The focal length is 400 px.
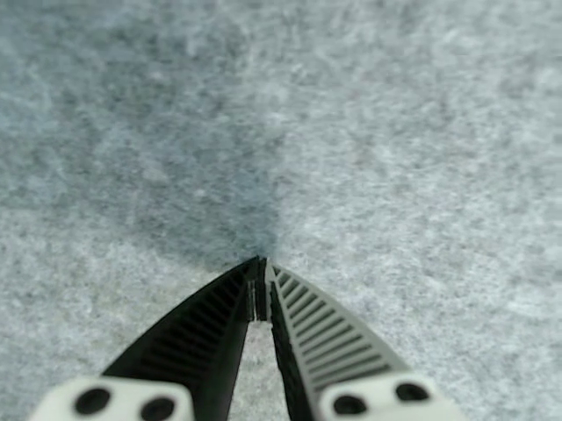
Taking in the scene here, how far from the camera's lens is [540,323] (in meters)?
0.129

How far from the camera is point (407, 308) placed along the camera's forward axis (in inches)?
5.02

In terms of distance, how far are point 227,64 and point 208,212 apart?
0.041 meters

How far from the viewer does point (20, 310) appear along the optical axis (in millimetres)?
131

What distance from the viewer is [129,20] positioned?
0.092m

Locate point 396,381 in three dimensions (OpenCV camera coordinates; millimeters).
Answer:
(22, 33, 76)

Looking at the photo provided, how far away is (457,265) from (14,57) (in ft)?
0.432

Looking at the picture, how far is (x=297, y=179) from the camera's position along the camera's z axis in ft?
0.356

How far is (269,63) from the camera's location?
9.6cm

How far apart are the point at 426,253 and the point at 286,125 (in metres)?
0.057

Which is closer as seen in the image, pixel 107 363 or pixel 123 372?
pixel 123 372

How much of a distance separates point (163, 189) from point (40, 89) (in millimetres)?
38

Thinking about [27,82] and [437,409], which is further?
[27,82]

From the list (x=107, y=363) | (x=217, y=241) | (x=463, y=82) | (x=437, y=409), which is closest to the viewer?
(x=437, y=409)

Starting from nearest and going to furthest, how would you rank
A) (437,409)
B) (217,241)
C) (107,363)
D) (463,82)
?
(437,409), (463,82), (217,241), (107,363)

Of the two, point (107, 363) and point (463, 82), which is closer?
point (463, 82)

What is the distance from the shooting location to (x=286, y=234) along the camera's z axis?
0.381 feet

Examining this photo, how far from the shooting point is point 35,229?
0.385 feet

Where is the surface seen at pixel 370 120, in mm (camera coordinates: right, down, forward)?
(23, -23, 101)

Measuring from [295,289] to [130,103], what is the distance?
65 millimetres

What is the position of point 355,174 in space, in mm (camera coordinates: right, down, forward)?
(20, -10, 108)

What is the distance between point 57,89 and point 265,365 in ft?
0.352

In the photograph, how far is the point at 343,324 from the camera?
0.095 metres
